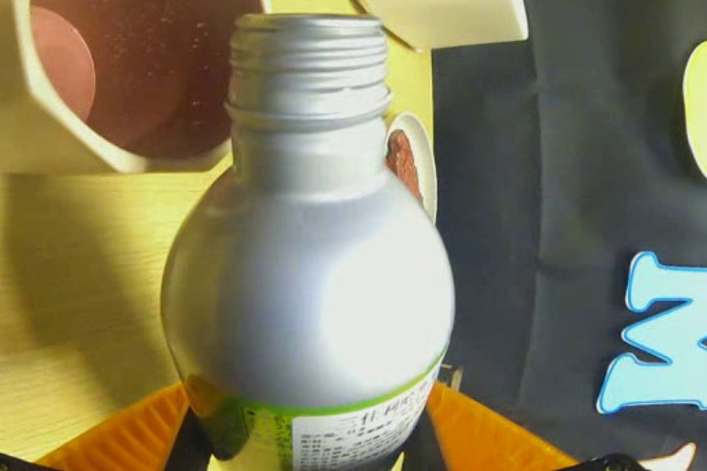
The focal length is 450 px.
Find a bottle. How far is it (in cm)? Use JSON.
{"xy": [305, 267], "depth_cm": 7.2}
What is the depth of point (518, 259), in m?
0.65
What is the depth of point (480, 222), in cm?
68.5
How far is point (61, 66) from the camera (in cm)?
17.6
